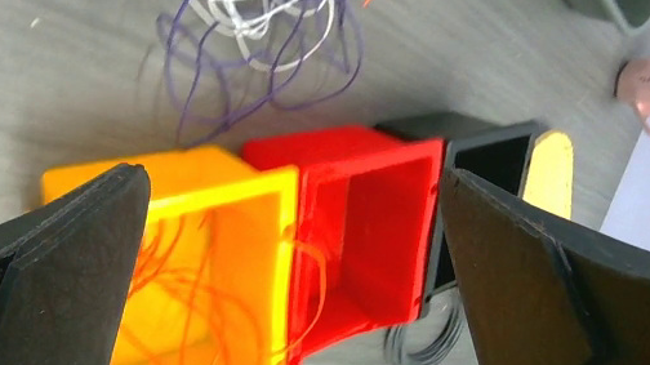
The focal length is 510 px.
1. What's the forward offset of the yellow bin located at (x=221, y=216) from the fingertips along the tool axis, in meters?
Close to 0.076 m.
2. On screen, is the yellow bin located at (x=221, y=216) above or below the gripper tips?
In the 2D image, the yellow bin located at (x=221, y=216) is below the gripper tips.
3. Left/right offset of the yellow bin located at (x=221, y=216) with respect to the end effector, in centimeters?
From here, 4.9 cm left.
